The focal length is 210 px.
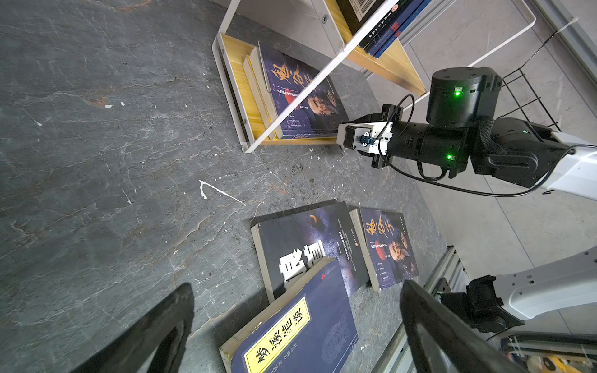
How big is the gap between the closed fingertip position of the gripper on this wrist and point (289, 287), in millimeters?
200

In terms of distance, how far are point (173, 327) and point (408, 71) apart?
41.1 cm

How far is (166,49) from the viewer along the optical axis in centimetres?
31.3

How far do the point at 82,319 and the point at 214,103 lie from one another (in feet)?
0.90

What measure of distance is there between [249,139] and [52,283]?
0.23 meters

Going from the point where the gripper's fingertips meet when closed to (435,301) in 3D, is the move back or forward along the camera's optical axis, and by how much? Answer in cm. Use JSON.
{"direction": "back", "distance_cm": 1.9}

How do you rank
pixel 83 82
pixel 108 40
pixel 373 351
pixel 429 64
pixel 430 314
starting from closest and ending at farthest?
pixel 430 314 < pixel 83 82 < pixel 108 40 < pixel 373 351 < pixel 429 64

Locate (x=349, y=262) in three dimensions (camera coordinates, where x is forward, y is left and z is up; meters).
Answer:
(0.368, -0.091, -0.139)

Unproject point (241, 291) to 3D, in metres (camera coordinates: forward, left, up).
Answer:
(0.252, 0.068, -0.127)

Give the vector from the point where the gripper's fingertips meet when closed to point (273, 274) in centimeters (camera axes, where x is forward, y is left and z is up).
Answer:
(17.2, 3.1, -6.5)

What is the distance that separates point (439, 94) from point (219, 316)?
362mm

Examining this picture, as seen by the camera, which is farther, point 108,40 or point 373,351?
point 373,351

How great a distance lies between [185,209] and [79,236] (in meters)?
0.09

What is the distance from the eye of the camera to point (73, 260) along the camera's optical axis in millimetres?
178

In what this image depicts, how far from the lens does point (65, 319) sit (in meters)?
0.16

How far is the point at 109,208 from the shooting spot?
205mm

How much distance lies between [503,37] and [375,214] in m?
0.65

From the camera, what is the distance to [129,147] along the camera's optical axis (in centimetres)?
23.6

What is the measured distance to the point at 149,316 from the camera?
0.244 ft

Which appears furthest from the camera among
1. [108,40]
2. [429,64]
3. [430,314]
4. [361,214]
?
[429,64]

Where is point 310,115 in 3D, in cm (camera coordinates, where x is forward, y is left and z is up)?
(35.7, -2.2, 10.1)

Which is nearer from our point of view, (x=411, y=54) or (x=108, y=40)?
(x=108, y=40)

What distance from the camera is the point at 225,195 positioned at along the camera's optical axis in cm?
28.4

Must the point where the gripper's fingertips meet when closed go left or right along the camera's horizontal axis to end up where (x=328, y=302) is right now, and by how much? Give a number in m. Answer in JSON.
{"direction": "right", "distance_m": 0.043}

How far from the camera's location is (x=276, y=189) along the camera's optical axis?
342 millimetres

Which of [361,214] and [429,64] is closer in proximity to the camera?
[361,214]

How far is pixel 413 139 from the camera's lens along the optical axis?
1.053ft
